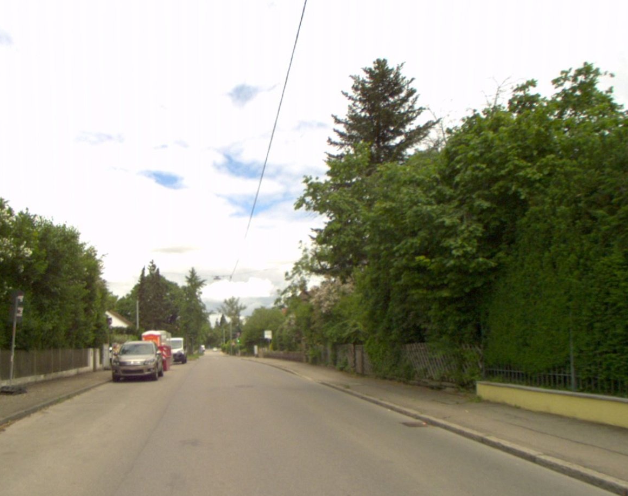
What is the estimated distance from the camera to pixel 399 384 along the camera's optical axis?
15751 mm

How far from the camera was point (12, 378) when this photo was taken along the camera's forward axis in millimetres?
12779

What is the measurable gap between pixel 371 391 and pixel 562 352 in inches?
251

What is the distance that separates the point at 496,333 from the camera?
11.2m

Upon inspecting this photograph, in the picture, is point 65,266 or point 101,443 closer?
point 101,443

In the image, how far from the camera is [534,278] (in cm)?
1019

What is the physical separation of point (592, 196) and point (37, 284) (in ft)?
48.2

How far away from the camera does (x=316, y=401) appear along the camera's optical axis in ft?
42.2

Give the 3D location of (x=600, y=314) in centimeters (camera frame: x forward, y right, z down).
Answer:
(859, 421, 112)

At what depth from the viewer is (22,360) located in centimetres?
1368

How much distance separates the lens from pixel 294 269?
44.8m

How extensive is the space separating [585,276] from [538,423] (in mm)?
2552

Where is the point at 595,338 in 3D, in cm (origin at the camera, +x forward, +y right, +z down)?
(865, 423, 150)

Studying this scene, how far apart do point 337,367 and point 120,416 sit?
554 inches

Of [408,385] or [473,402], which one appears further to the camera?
[408,385]

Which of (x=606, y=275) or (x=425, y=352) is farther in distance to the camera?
(x=425, y=352)

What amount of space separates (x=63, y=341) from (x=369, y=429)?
570 inches

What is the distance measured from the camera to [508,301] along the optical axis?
35.7 ft

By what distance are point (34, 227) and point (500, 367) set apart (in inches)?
562

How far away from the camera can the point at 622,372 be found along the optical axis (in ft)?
26.5

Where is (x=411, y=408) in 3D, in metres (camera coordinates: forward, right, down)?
(11.20, 2.08, 3.59)

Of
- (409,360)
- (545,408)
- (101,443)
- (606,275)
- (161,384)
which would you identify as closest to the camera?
(101,443)

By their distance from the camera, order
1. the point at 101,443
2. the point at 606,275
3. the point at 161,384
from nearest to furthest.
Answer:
the point at 101,443 < the point at 606,275 < the point at 161,384
